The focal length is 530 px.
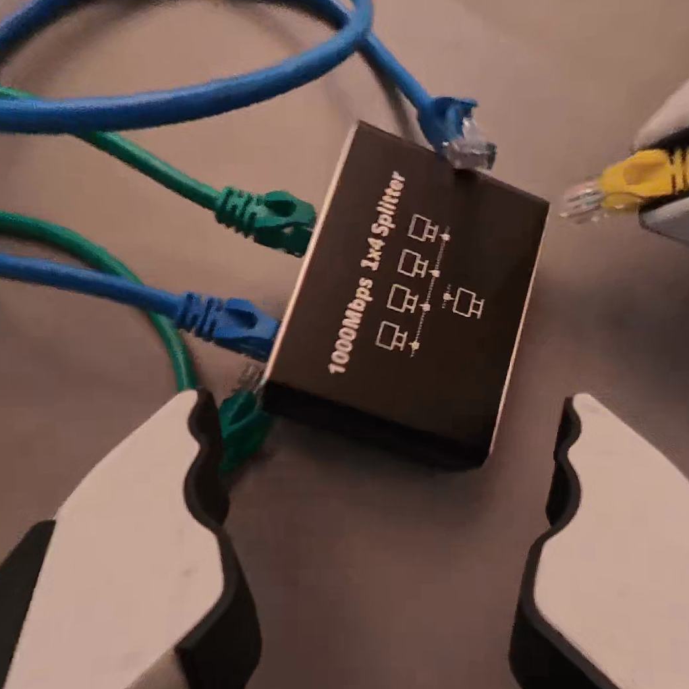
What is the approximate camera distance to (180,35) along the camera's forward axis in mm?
228

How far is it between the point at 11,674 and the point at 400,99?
206mm

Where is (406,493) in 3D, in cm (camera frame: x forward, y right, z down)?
(15.9, 2.0, 4.8)

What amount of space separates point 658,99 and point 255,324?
0.175 metres

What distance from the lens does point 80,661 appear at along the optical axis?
0.064 meters

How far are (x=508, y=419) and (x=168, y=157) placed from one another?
0.151 m

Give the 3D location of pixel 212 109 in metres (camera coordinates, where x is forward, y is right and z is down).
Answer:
(0.137, -0.029, -0.053)

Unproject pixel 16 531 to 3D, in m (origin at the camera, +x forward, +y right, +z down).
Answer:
(0.164, -0.099, 0.059)

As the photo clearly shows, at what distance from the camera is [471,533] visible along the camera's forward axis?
153 mm

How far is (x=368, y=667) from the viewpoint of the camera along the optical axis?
0.142m

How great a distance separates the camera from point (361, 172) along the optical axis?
0.155 m

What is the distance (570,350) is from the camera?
0.172 m

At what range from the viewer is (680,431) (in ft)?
0.523

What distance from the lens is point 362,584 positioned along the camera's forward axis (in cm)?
15.0

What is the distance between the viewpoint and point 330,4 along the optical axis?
0.222 metres

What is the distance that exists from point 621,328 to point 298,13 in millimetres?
171

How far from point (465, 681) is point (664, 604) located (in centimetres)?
9.8
